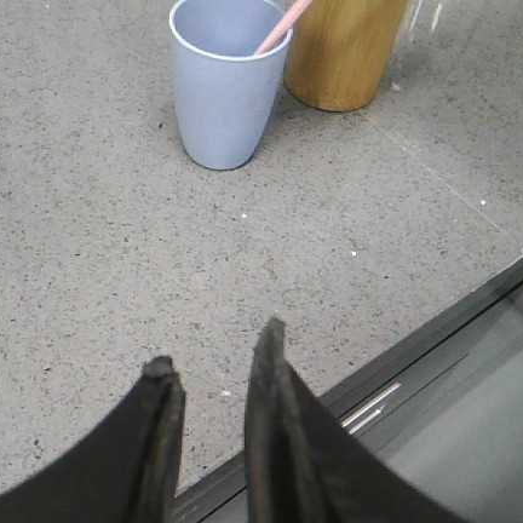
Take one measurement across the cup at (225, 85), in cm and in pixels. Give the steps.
Real size ~ 7.0 cm
Edges: (173, 85), (280, 85)
Size in the image = 280 - 173 = 107 px
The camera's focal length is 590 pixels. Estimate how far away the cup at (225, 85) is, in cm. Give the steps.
Depth = focal length * real size / size in the image = 590 * 7.0 / 107 = 38.6 cm
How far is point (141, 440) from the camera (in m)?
0.09
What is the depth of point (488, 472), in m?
1.27
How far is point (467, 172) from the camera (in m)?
0.47
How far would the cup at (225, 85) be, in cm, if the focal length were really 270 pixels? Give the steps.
Depth = focal length * real size / size in the image = 270 * 7.0 / 107 = 17.7 cm
